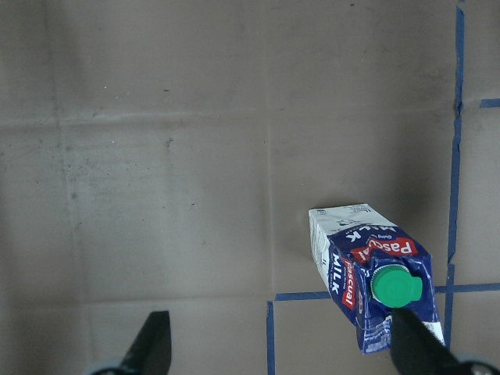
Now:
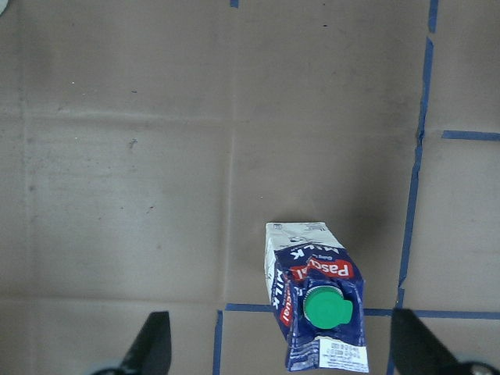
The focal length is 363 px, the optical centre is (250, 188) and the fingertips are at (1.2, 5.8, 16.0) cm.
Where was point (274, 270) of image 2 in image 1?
[329, 255]
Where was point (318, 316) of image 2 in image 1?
[387, 295]
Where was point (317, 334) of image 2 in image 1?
[388, 314]
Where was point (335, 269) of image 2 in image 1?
[397, 248]
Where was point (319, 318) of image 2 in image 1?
[388, 297]
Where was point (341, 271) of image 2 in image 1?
[403, 249]
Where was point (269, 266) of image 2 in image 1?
[322, 251]
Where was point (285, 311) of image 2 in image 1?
[347, 294]
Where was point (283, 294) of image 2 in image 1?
[343, 278]
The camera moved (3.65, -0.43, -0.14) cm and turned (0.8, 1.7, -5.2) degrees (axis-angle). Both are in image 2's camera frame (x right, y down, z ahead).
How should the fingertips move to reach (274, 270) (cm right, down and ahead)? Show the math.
Same point in image 1: (329, 255)
Lens distortion: small
With the camera's turn undone = (329, 255) rotated by (-0.8, -1.7, 5.2) degrees = (311, 266)
Disparity in x = 311 - 274 = 37 px
Pixels from centre = 311 - 250 = 61 px
Depth = (focal length * move right - pixels from centre * move ahead) / disparity = (363 * 3.65 - 61 * (-0.14)) / 37 = (1324.95 - (-8.54)) / 37 = 1333.49 / 37 = 36.0 cm
Right of the camera = (x - centre x) * depth / focal length = (274 - 250) * 36.0 / 363 = 2.4 cm
Down from the camera = (y - centre y) * depth / focal length = (270 - 188) * 36.0 / 363 = 8.1 cm
Offset = (right, down, depth) - fingertips = (2.4, 8.1, 36.0) - (1.2, 5.8, 16.0) = (1.2, 2.3, 20.0) cm
Would closing now pinch that exact spot? no
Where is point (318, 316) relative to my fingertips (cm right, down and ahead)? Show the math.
Same point in image 1: (387, 295)
Lens distortion: small
With the camera's turn undone = (387, 295) rotated by (-0.8, -1.7, 5.2) degrees = (365, 311)
Disparity in x = 365 - 318 = 47 px
Pixels from centre = 365 - 250 = 115 px
Depth = (focal length * move right - pixels from centre * move ahead) / disparity = (363 * 3.65 - 115 * (-0.14)) / 47 = (1324.95 - (-16.1)) / 47 = 1341.05 / 47 = 28.5 cm
Right of the camera = (x - centre x) * depth / focal length = (318 - 250) * 28.5 / 363 = 5.3 cm
Down from the camera = (y - centre y) * depth / focal length = (316 - 188) * 28.5 / 363 = 10.0 cm
Offset = (right, down, depth) - fingertips = (5.3, 10.0, 28.5) - (1.2, 5.8, 16.0) = (4.1, 4.2, 12.5) cm
Would closing now pinch that exact spot? no
